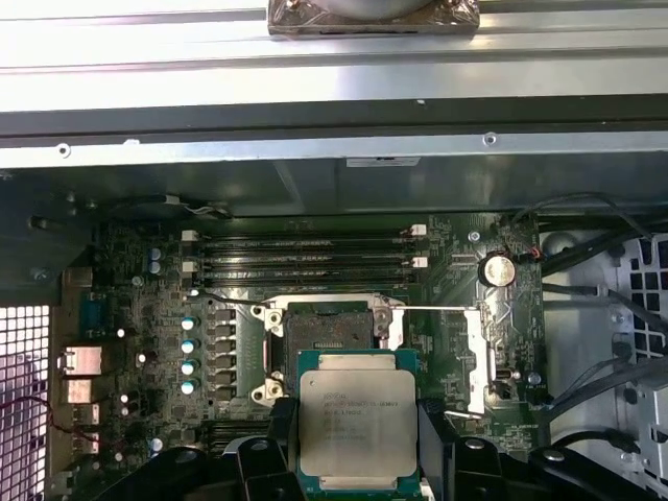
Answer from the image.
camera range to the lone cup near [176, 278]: Lone cup not found.
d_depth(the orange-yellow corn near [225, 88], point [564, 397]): No orange-yellow corn in this image.
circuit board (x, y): [147, 303]
